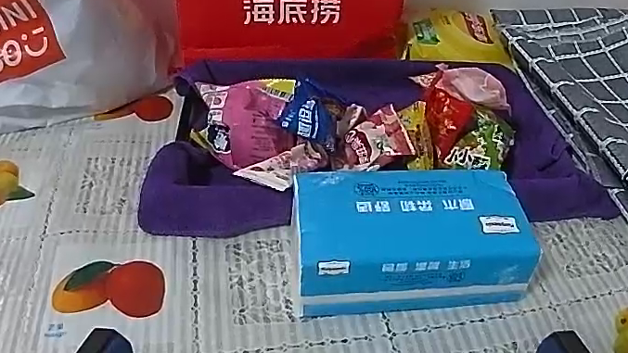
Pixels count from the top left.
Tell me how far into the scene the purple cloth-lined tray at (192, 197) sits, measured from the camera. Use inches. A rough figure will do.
16 inches from the camera.
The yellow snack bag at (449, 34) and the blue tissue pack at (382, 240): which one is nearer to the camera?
Should be the blue tissue pack.
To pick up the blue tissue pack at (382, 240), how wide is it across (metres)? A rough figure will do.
0.09 metres or so.
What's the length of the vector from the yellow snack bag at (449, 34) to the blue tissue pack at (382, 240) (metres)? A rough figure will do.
Around 0.36 metres.
